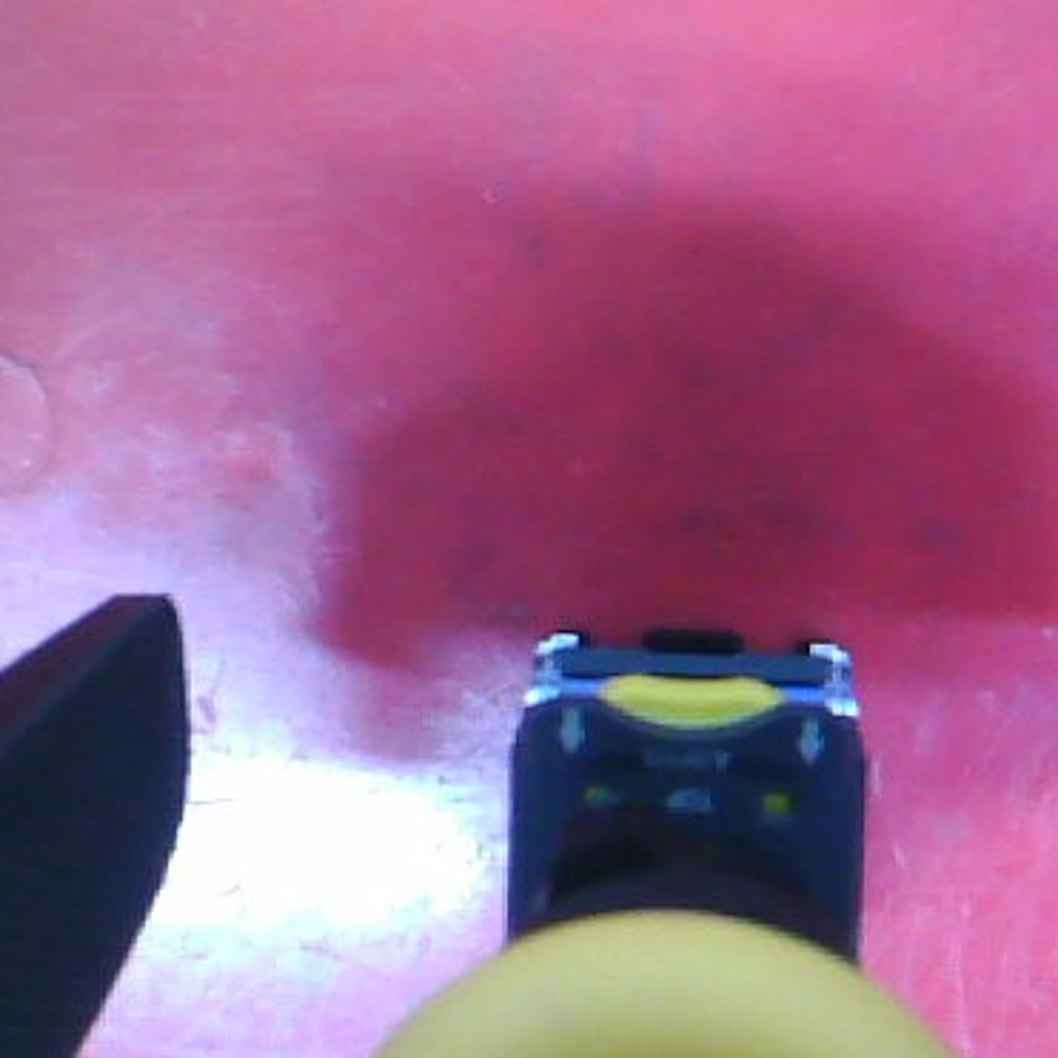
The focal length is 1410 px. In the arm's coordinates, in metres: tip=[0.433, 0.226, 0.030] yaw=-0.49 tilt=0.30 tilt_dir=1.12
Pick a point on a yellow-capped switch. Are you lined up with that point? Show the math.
Yellow-capped switch: at (685, 802)
Going straight down, the gripper lands at: (707, 693)
Error right in the image ≈ -0.001 m
Error up in the image ≈ -0.006 m
Image right, in the arm's axes = (cos(yaw), sin(yaw)) = (cos(-0.49), sin(-0.49)) = (0.882, -0.471)
Image up, in the arm's axes = (-sin(yaw), cos(yaw)) = (0.471, 0.882)
Move = error right × image right + error up × image up = -0.001 × (0.882, -0.471) + (-0.006) × (0.471, 0.882) = (-0.004, -0.005) m
Goal = tip + move = (0.433, 0.226) + (-0.004, -0.005) = (0.429, 0.221) m
Length of the move = √((-0.004)² + (-0.005)²) = 0.006 m
Lined up (within 0.02 m)? 0.006 < 0.02, so yes
